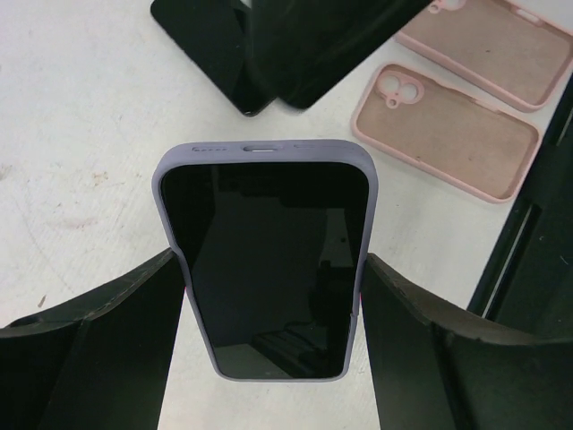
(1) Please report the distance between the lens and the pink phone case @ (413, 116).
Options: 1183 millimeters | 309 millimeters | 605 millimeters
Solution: 309 millimeters
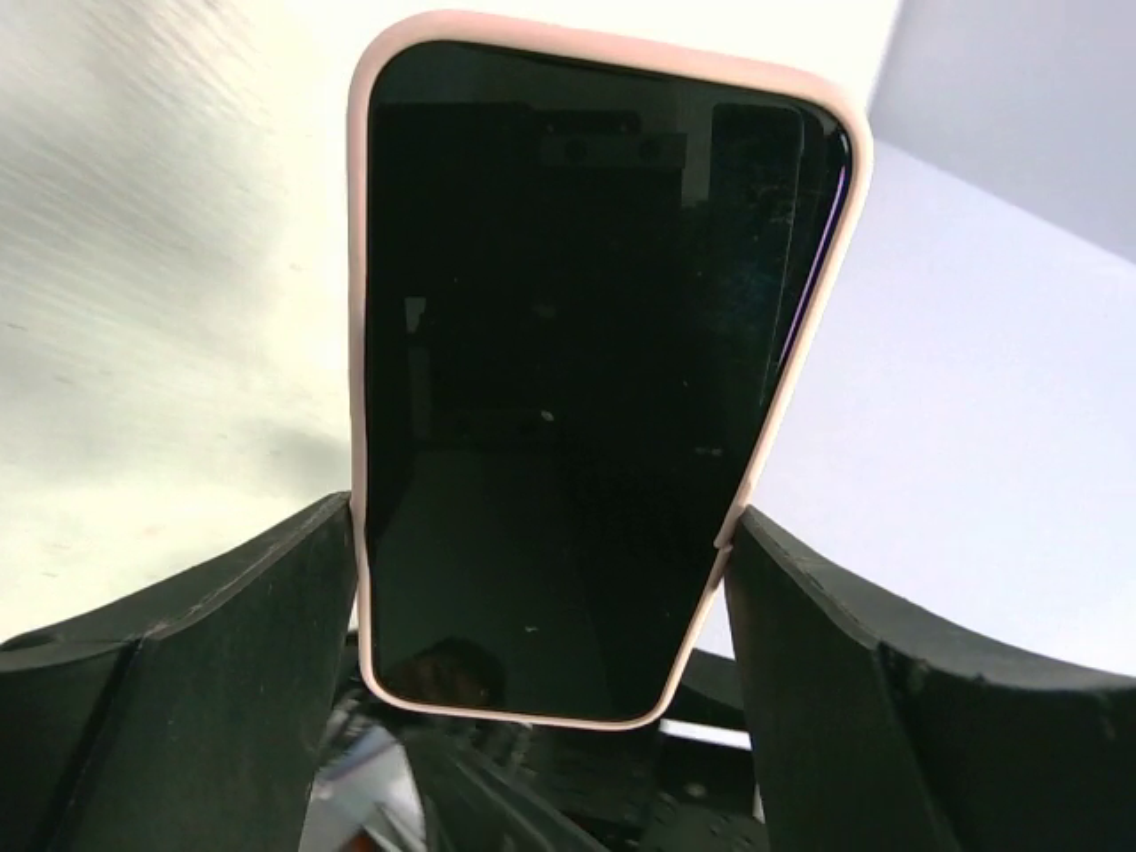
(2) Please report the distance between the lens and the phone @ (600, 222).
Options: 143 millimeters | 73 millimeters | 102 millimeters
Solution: 102 millimeters
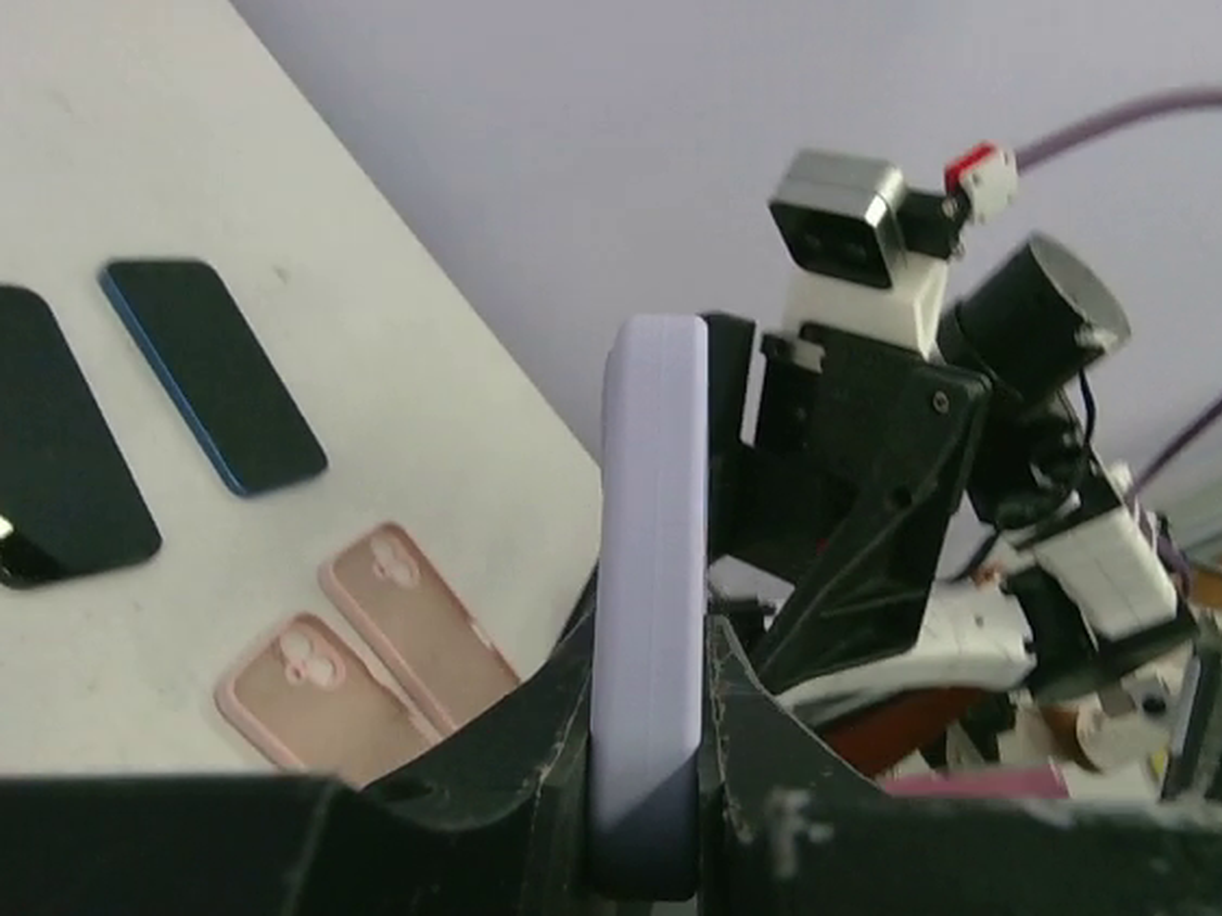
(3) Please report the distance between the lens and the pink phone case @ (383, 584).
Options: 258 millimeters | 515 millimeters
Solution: 515 millimeters
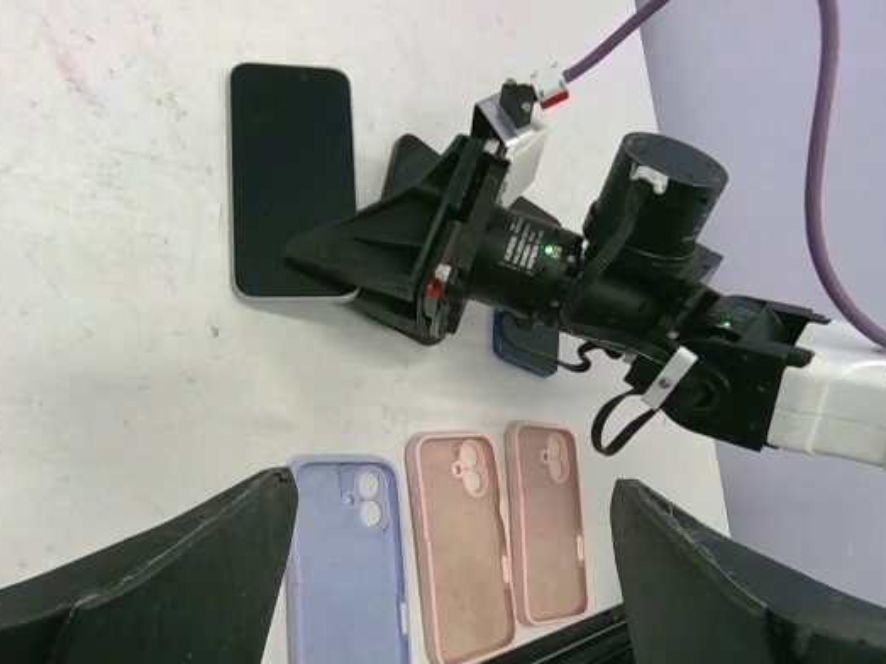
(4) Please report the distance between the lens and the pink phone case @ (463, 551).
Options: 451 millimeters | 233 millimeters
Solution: 451 millimeters
